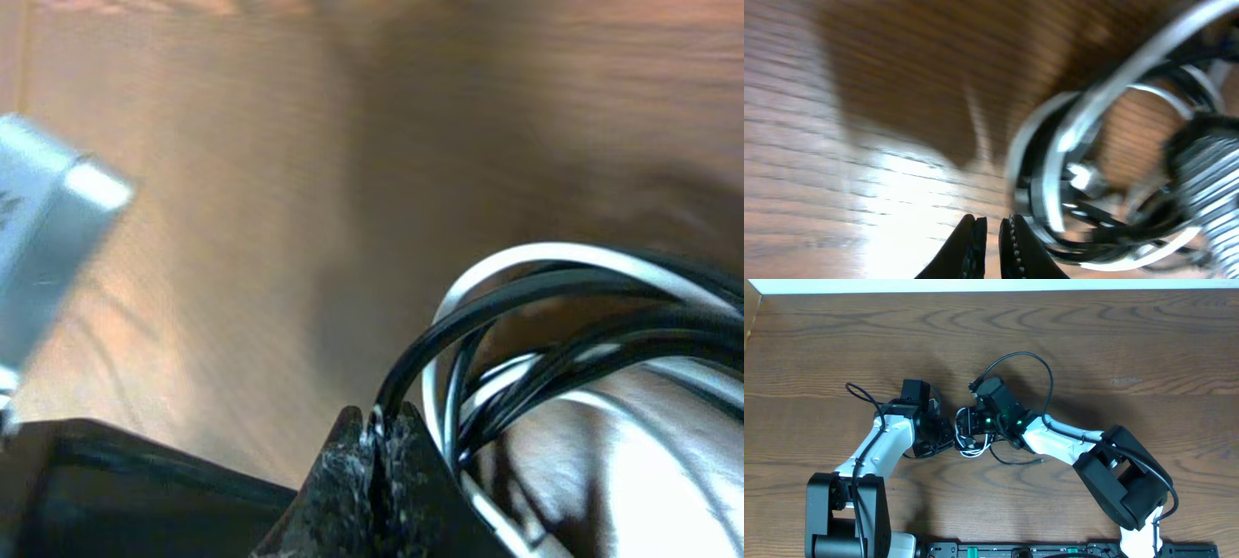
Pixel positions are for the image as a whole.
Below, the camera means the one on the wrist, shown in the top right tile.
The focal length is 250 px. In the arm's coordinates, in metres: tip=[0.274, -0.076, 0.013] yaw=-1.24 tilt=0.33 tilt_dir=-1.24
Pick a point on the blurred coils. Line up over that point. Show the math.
Blurred coils: pixel (1054, 170)
Spot straight below the gripper: (973, 189)
Gap right in the picture ≈ 0.035 m
Gap up in the picture ≈ 0.009 m
Picture right, in the arm's axes = (cos(yaw), sin(yaw)) = (cos(-1.24), sin(-1.24)) = (0.325, -0.946)
Picture up, in the arm's axes = (-sin(yaw), cos(yaw)) = (0.946, 0.325)
Move = gap right · picture right + gap up · picture up = 0.035 · (0.325, -0.946) + 0.009 · (0.946, 0.325) = (0.020, -0.030) m
New position = tip + move = (0.274, -0.076) + (0.020, -0.030) = (0.294, -0.106) m
Length of the move = √(0.020² + (-0.030)²) = 0.036 m
Lined up to begin with (within 0.02 m)? 0.036 ≥ 0.02, so no
